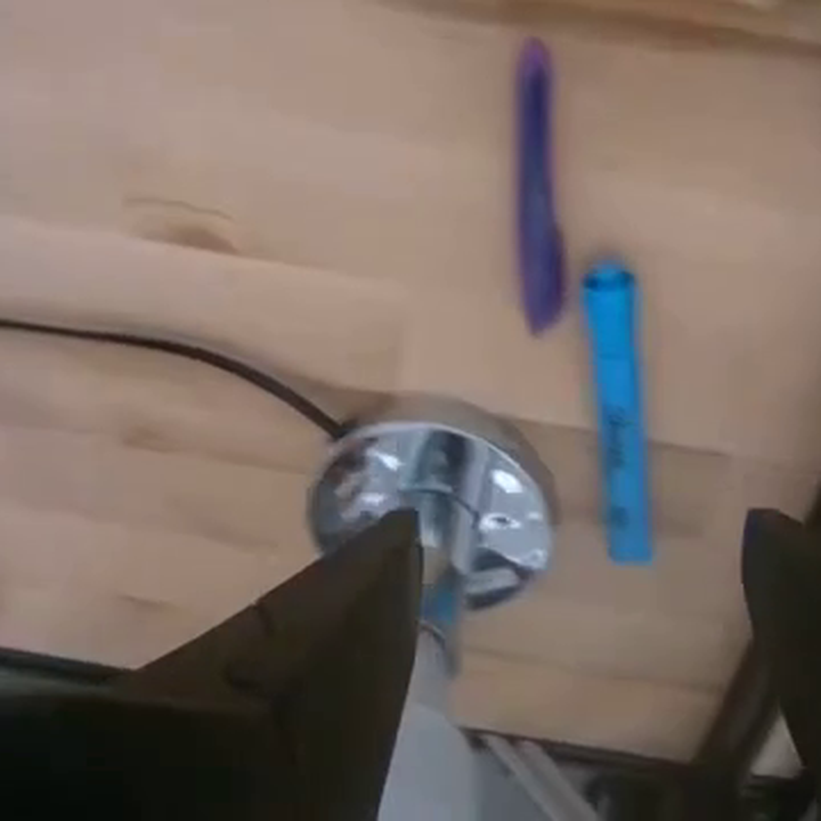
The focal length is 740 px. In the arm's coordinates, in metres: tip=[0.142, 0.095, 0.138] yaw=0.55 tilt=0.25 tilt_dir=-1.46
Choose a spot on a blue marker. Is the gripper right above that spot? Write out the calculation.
Blue marker: at (607, 297)
Going straight down, the gripper lands at: (602, 211)
Gap right in the picture ≈ 0.003 m
Gap up in the picture ≈ -0.024 m
Picture right, in the arm's axes = (cos(yaw), sin(yaw)) = (cos(0.55), sin(0.55)) = (0.853, 0.523)
Picture up, in the arm's axes = (-sin(yaw), cos(yaw)) = (-0.523, 0.853)
Move = gap right · picture right + gap up · picture up = 0.003 · (0.853, 0.523) + (-0.024) · (-0.523, 0.853) = (0.015, -0.019) m
Goal = tip + move = (0.142, 0.095) + (0.015, -0.019) = (0.157, 0.076) m
Length of the move = √(0.015² + (-0.019)²) = 0.024 m
Lined up (within 0.02 m)? 0.024 ≥ 0.02, so no
